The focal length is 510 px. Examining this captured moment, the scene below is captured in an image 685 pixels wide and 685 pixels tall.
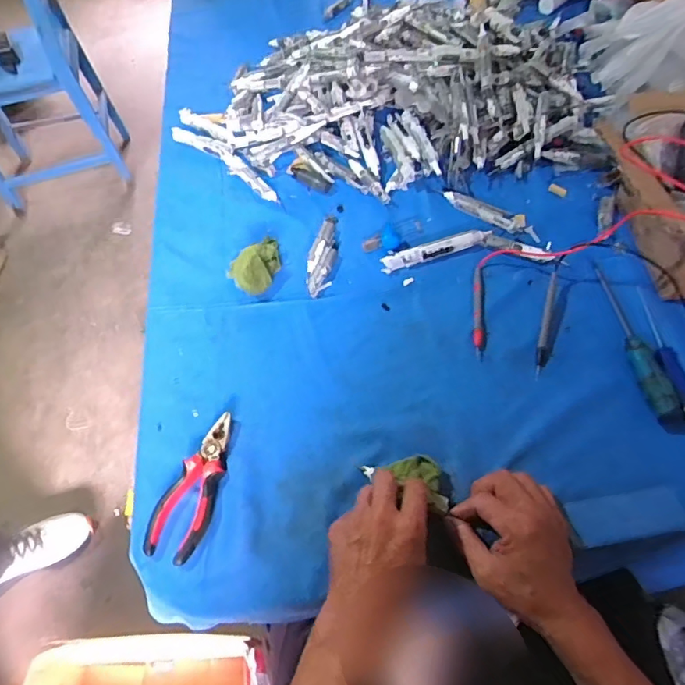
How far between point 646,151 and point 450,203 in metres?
0.248

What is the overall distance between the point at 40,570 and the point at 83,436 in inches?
12.57

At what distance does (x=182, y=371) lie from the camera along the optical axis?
624mm

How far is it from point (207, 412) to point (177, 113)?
2.021ft

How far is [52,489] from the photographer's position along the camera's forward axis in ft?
3.925

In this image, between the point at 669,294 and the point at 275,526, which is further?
the point at 669,294

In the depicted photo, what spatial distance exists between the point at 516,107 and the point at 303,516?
0.644m

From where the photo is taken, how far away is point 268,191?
0.783 m

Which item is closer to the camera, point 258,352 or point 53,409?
point 258,352

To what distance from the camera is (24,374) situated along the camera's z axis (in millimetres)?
1336

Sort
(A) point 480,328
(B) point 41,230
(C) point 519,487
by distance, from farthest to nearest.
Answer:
(B) point 41,230 > (A) point 480,328 > (C) point 519,487

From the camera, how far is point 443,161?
789mm

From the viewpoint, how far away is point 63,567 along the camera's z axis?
1.085m

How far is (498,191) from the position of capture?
29.74 inches

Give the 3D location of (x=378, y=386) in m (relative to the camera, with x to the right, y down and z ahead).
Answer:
(0.042, 0.051, 0.595)

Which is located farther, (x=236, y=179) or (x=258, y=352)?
(x=236, y=179)

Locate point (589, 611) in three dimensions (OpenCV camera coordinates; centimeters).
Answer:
(20.7, 22.6, 42.8)

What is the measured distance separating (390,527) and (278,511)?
148mm

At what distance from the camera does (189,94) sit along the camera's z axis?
973mm

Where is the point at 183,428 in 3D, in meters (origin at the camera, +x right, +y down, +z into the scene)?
(-0.181, 0.098, 0.580)

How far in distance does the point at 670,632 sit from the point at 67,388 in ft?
4.763

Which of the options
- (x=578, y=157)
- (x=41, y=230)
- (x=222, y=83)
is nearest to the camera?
(x=578, y=157)

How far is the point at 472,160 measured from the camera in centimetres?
76.1
